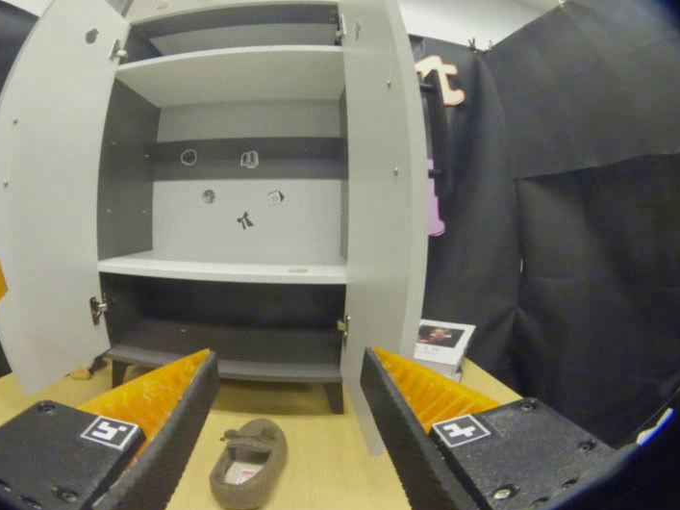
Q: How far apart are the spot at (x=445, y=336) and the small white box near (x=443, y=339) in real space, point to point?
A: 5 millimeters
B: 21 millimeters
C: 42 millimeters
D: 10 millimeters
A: B
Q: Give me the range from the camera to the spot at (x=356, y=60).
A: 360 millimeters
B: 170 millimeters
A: A
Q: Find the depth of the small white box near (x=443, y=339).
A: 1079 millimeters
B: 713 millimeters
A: B
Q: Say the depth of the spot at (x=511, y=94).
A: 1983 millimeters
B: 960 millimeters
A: B
